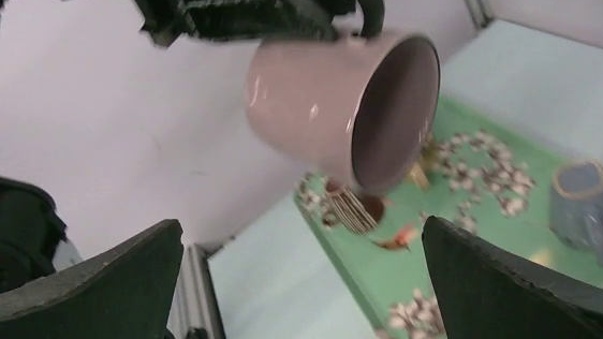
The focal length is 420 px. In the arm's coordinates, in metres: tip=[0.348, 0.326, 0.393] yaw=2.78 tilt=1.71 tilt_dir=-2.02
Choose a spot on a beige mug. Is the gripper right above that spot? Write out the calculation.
Beige mug: at (347, 105)
Going straight down, the gripper lands: below the image
Error right in the image: about 0.021 m
Error up in the image: about 0.070 m
Image right, in the arm's axes = (cos(yaw), sin(yaw)) = (cos(2.78), sin(2.78)) = (-0.935, 0.354)
Image up, in the arm's axes = (-sin(yaw), cos(yaw)) = (-0.354, -0.935)
Move = error right * image right + error up * image up = 0.021 * (-0.935, 0.354) + 0.070 * (-0.354, -0.935) = (-0.044, -0.058) m
New position = tip + move = (0.348, 0.326) + (-0.044, -0.058) = (0.304, 0.268) m
Distance to move = sqrt((-0.044)^2 + (-0.058)^2) = 0.073 m
Lined up (within 0.02 m)? 0.073 >= 0.02, so no
